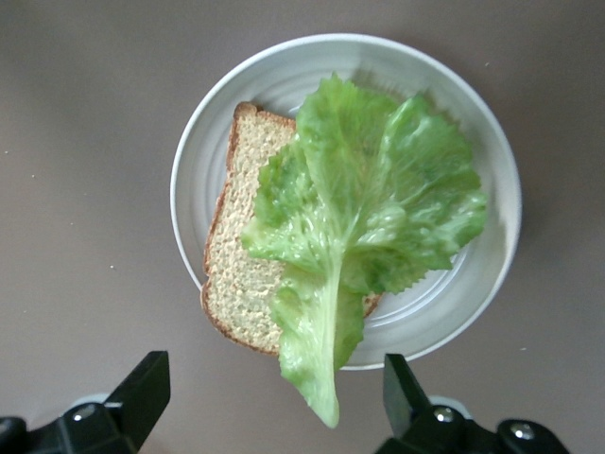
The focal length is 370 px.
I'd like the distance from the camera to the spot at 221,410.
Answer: 32 centimetres.
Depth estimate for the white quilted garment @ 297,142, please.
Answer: Not in view.
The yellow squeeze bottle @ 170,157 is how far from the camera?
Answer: No yellow squeeze bottle visible.
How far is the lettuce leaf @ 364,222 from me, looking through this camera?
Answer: 19 centimetres.
